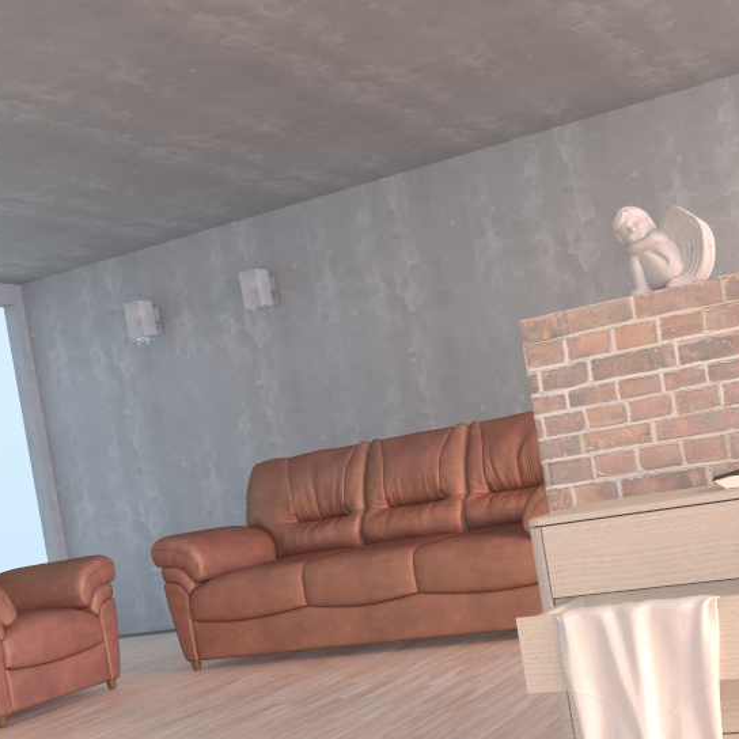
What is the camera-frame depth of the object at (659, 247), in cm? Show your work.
Edge pixels: (617, 239), (714, 239)
Real size across the line of sight ≈ 22.2 cm
Size in the image = 714 - 617 = 97 px
Focal length ≈ 1200 px
Distance from the camera = focal length · real size / size in the image = 1200 · 22.2 / 97 = 274.6 cm
